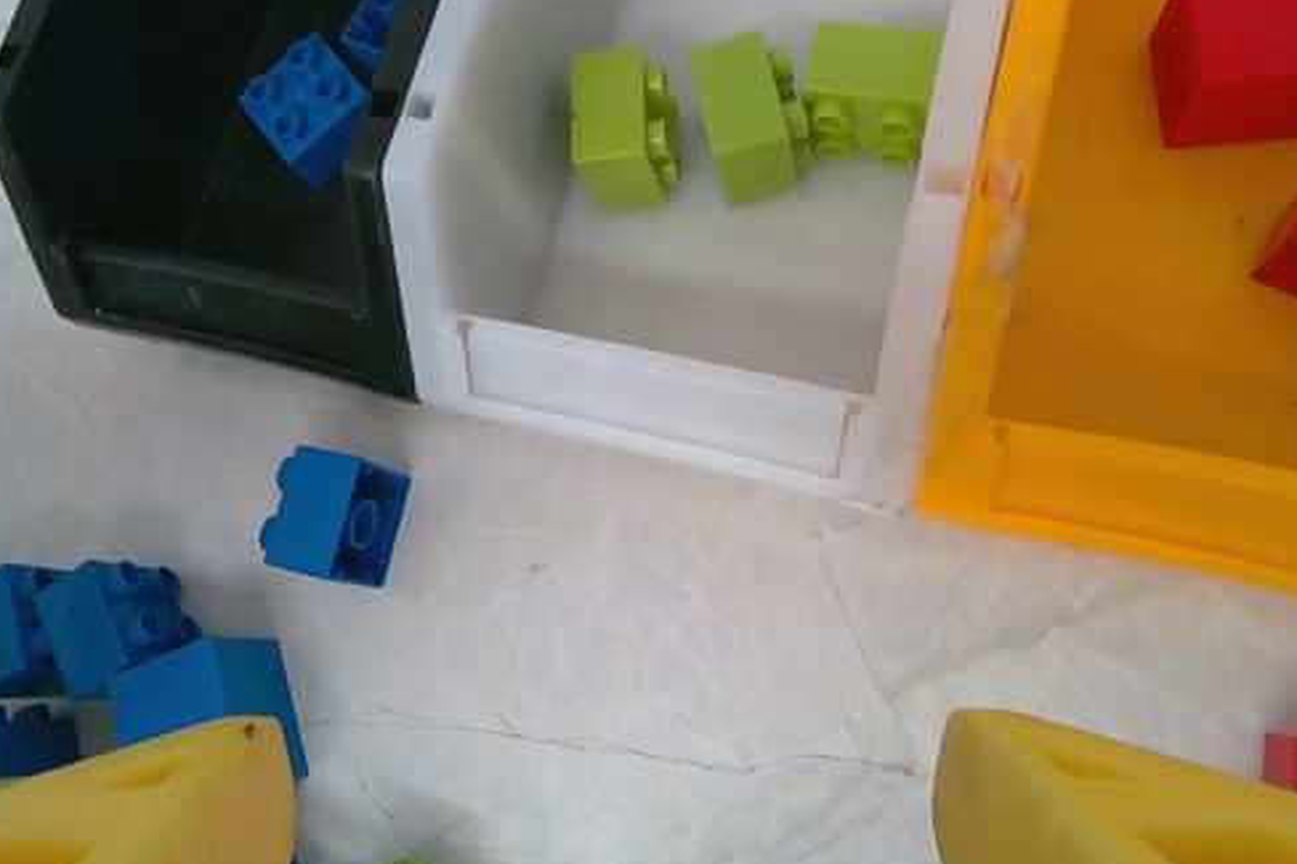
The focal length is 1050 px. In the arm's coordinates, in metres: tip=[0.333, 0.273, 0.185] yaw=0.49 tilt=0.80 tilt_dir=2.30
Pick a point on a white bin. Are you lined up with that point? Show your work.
White bin: at (633, 386)
Spot straight below the gripper: (778, 736)
Gap right in the picture ≈ -0.024 m
Gap up in the picture ≈ 0.076 m
Picture right, in the arm's axes = (cos(yaw), sin(yaw)) = (cos(0.49), sin(0.49)) = (0.882, 0.471)
Picture up, in the arm's axes = (-sin(yaw), cos(yaw)) = (-0.471, 0.882)
Move = gap right × picture right + gap up × picture up = -0.024 × (0.882, 0.471) + 0.076 × (-0.471, 0.882) = (-0.057, 0.056) m
Target = tip + move = (0.333, 0.273) + (-0.057, 0.056) = (0.276, 0.329) m
Length of the move = √((-0.057)² + 0.056²) = 0.080 m
Lined up (within 0.02 m)? 0.080 ≥ 0.02, so no
